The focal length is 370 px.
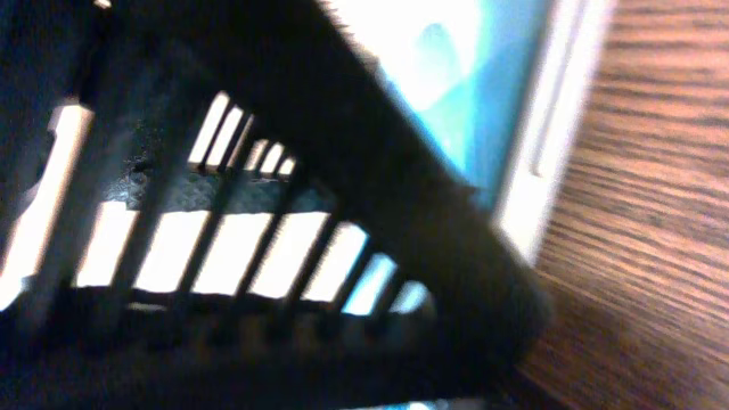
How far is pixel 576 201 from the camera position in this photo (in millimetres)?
75

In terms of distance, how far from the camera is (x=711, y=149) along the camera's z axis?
0.06m

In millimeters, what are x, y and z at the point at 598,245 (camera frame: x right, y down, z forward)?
(47, 8, 72)

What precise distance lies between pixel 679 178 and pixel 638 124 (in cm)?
1.2

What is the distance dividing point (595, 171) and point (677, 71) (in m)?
0.02

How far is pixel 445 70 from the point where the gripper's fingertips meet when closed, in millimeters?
73

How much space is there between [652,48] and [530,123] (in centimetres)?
2.4

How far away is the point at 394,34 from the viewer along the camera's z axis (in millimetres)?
108

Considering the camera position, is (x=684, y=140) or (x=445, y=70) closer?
(x=684, y=140)

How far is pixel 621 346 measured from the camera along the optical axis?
70 millimetres

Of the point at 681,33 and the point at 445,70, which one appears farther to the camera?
the point at 445,70

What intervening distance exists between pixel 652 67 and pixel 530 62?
0.02 meters

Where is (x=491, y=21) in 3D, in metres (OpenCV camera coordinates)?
(0.031, -0.043, 0.086)

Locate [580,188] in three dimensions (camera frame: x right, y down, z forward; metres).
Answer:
(0.044, -0.003, 0.074)

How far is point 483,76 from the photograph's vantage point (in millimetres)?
88

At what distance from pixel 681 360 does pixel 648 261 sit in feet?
0.06

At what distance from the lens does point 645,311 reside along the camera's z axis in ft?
0.22

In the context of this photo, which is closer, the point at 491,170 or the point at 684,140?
the point at 684,140

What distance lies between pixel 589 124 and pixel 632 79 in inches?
0.40

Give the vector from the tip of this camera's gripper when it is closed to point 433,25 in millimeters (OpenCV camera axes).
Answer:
(19, -82, 3)

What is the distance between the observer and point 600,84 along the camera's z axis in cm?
7.1

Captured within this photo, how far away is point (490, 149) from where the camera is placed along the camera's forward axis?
8.8cm

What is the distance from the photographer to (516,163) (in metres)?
0.08
